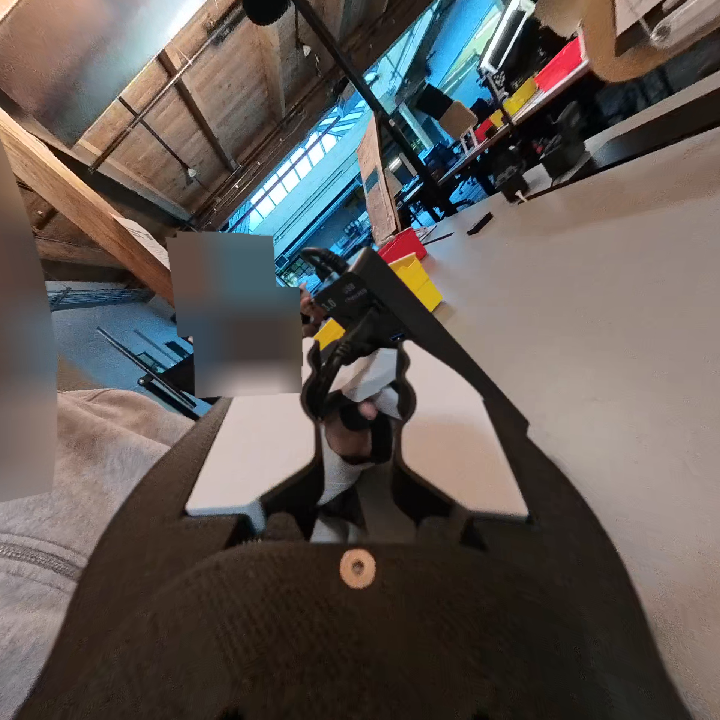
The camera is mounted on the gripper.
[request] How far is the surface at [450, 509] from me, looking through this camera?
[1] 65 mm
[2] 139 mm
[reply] 1
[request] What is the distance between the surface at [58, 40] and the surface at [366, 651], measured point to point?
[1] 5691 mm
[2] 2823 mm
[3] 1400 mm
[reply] 2
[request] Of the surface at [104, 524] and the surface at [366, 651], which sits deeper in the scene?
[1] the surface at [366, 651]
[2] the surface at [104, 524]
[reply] 2
